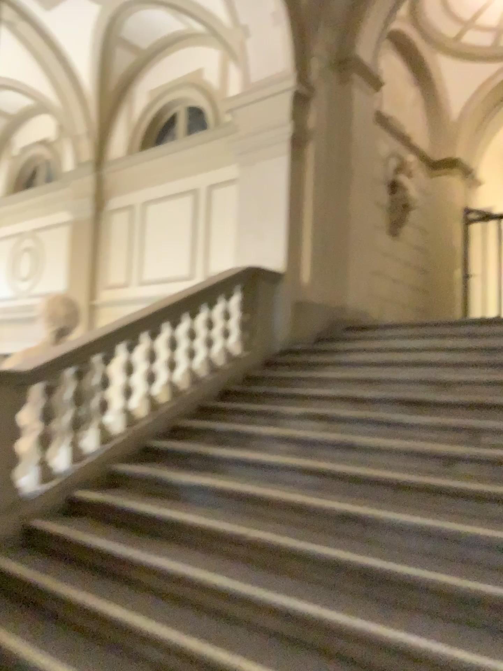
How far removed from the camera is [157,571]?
2887 millimetres

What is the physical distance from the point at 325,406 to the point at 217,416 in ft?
3.07

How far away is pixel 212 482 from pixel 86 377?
4.39 feet

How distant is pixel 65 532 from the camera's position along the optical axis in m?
3.31

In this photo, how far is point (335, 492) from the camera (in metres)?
3.28

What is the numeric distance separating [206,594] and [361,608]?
74 centimetres

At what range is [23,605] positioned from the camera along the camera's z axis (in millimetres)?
3018

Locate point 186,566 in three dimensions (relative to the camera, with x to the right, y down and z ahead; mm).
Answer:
(-333, 1163, 2836)

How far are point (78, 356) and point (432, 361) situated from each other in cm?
289

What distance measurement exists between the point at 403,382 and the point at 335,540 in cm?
193

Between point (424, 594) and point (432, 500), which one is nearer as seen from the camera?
point (424, 594)

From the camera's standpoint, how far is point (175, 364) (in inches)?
196

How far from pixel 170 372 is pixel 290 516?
7.02 ft

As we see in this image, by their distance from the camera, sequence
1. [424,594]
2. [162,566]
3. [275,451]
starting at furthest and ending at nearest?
[275,451], [162,566], [424,594]

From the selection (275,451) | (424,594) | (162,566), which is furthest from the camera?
(275,451)

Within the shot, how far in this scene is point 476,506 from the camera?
2.82 meters

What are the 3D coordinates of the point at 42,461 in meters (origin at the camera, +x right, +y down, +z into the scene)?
(-1.44, 0.88, 3.88)

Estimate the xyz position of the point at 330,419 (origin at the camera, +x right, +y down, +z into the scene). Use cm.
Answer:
(58, 64, 426)

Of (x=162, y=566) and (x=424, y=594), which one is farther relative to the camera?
(x=162, y=566)

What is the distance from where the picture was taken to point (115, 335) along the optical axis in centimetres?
446

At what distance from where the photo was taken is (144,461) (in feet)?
13.6

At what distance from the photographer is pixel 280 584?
2.57m
